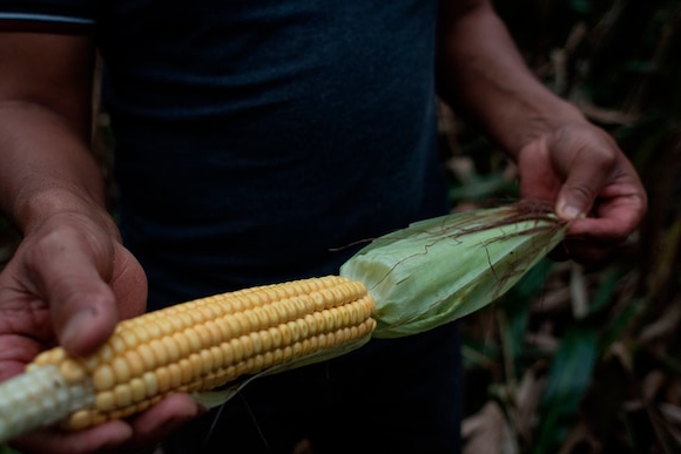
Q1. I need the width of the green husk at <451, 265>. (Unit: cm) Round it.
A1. The span of the green husk at <451, 265> from edge to edge is 6 centimetres.

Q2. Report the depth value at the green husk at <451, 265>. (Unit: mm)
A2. The green husk at <451, 265> has a depth from the camera of 516 millimetres.

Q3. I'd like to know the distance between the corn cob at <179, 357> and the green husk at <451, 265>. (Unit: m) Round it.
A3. The direct distance between the corn cob at <179, 357> and the green husk at <451, 265> works out to 0.20 metres.

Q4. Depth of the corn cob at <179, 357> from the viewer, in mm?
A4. The corn cob at <179, 357> has a depth from the camera of 370 millimetres.

